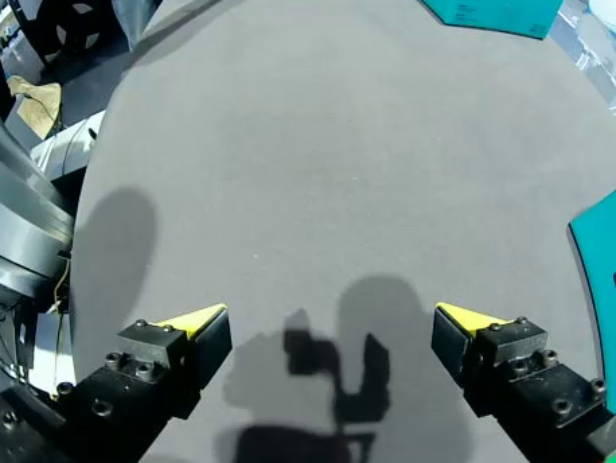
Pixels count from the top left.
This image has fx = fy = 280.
Query: Can you tell if the surface at [262, 210] is more than 10 cm away from the camera?
Result: Yes.
Query: In this image, is the surface at [133, 73] over 20 cm away from the camera?
Result: Yes.
Query: the depth at the surface at [160, 281] in cm? Digits only.
Result: 25.7
Query: Please tell me the depth of the surface at [139, 137] as seen from the camera. (Unit: cm) Digits only.
Result: 32.7
Query: Which one is more distant from the lens: the surface at [248, 148] or the surface at [533, 308]?
Result: surface at [248, 148]
Query: How much distance separates the camera from the surface at [238, 198] in cm? Digits only.
Result: 28.1
Query: Not the pixel distance, the real one: how far is the surface at [160, 281] from the surface at [533, 308] in cm? Digits only.
Result: 37.4
